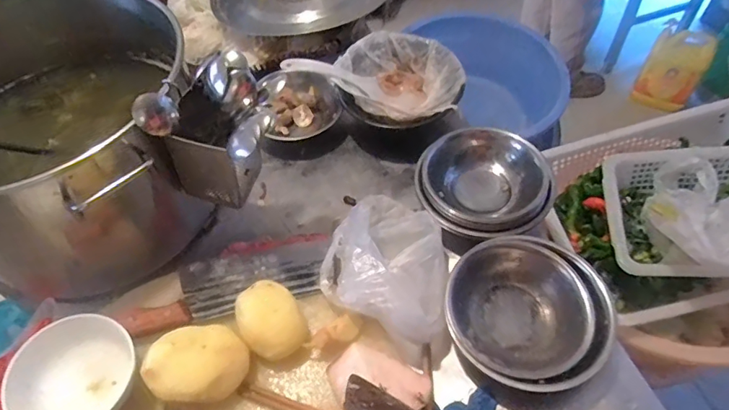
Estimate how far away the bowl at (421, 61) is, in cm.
72.2
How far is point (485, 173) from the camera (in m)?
0.579
